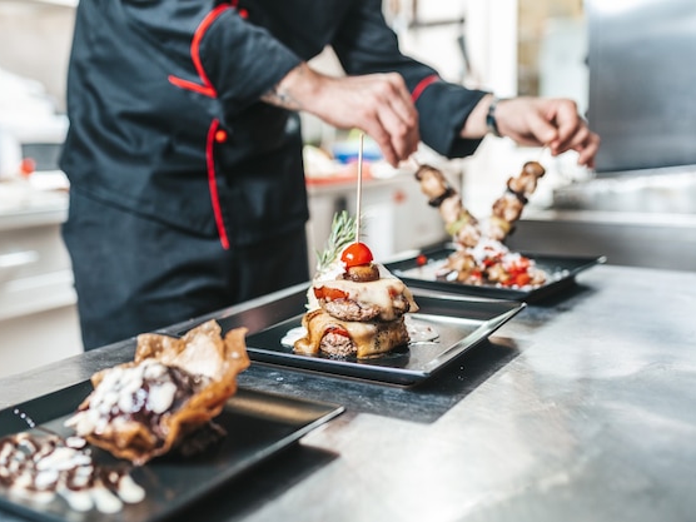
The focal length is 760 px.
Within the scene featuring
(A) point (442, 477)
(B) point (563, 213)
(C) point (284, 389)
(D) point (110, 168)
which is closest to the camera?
(A) point (442, 477)

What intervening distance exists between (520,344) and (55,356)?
217 cm

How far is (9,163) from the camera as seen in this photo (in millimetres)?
3042

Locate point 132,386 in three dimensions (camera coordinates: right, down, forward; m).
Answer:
(-0.19, 0.11, 0.68)

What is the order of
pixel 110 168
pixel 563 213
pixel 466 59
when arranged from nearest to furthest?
1. pixel 110 168
2. pixel 563 213
3. pixel 466 59

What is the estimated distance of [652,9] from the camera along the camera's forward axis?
264 cm

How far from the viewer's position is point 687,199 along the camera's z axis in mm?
2470

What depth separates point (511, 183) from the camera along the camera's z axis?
170 centimetres

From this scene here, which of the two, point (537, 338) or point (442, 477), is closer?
point (442, 477)

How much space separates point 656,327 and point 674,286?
0.37 meters

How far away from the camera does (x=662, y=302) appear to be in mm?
1381

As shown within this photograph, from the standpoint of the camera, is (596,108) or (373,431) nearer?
(373,431)

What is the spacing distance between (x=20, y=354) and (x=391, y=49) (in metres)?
1.68

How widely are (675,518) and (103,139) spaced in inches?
55.3

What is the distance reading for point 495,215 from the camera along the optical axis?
1.70 m

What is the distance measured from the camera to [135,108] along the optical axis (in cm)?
161

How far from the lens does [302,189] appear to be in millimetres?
1874

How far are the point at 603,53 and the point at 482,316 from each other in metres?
1.93

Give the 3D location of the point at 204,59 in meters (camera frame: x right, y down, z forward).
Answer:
(-0.27, -0.37, 1.41)

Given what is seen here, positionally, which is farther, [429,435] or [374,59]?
[374,59]

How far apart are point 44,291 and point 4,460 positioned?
217 centimetres

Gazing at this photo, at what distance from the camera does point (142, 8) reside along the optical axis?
1509 millimetres

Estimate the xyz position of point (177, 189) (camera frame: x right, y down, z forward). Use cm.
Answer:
(-37, -15, 164)
